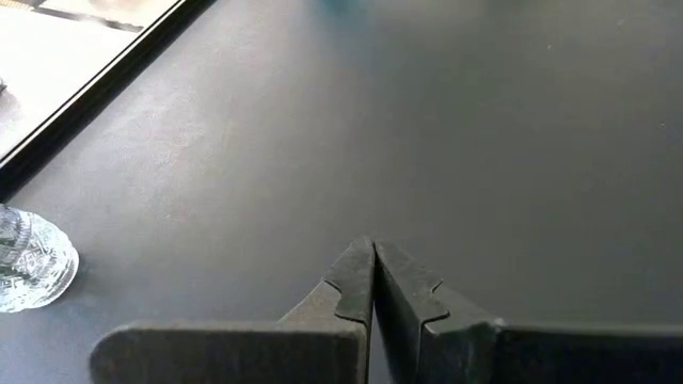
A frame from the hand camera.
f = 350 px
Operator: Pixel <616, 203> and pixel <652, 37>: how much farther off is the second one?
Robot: 67 mm farther.
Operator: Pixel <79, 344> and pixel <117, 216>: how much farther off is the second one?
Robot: 62 mm farther.
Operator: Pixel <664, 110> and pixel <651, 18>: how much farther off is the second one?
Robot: 51 mm farther.
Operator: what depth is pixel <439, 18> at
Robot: Pixel <439, 18> sits about 371 mm away.
